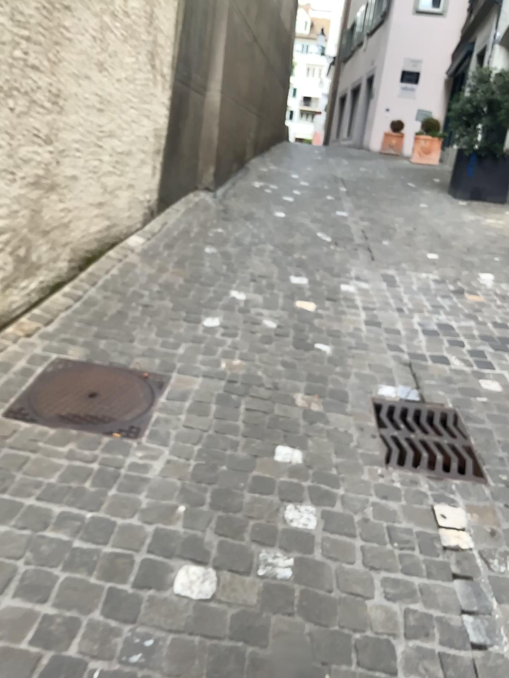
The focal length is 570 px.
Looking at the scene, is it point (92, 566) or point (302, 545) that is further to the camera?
point (302, 545)

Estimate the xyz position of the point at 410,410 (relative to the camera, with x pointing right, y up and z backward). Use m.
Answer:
(0.69, -0.35, -2.51)

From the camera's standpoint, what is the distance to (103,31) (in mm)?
3145

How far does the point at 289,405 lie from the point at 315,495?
0.55m

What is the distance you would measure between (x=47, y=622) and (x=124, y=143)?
306cm

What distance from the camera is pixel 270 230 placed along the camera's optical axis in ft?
15.8

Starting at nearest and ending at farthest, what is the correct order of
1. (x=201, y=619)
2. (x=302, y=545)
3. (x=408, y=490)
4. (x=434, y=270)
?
(x=201, y=619)
(x=302, y=545)
(x=408, y=490)
(x=434, y=270)

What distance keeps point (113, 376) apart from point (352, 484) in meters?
1.08

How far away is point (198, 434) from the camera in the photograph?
2.10m

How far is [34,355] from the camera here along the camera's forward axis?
97.9 inches

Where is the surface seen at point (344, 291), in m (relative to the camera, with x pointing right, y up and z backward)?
(0.59, 0.26, -3.73)

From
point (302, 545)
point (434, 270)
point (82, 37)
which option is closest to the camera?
point (302, 545)

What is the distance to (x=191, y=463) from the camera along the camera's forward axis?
1.93 m

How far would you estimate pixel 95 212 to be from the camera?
3.34 m

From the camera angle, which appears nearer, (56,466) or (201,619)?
(201,619)

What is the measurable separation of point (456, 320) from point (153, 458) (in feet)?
7.32

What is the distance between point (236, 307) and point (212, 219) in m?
1.86

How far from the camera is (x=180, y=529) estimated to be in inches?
64.7

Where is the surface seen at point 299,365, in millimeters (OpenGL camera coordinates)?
(218, -161, -2705)

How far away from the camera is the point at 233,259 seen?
13.1 feet

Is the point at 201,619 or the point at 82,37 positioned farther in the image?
the point at 82,37

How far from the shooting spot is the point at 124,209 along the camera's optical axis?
152 inches

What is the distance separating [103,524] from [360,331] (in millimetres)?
1947
